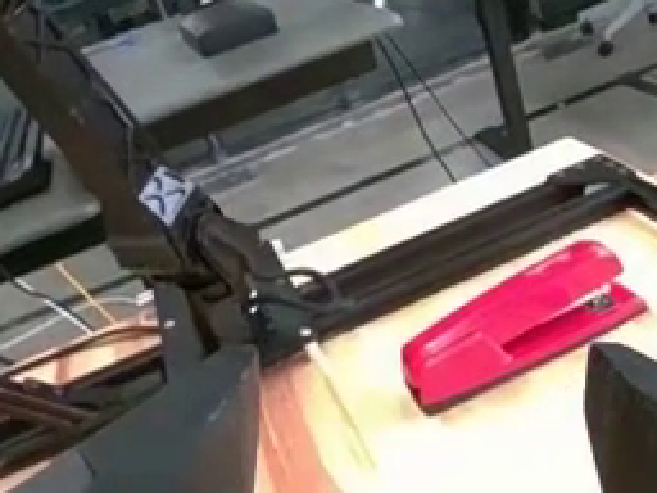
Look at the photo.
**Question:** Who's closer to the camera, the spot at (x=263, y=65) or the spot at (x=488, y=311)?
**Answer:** the spot at (x=488, y=311)

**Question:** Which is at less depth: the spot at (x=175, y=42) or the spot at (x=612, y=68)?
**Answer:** the spot at (x=175, y=42)

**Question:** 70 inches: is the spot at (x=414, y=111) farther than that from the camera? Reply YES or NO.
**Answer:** YES

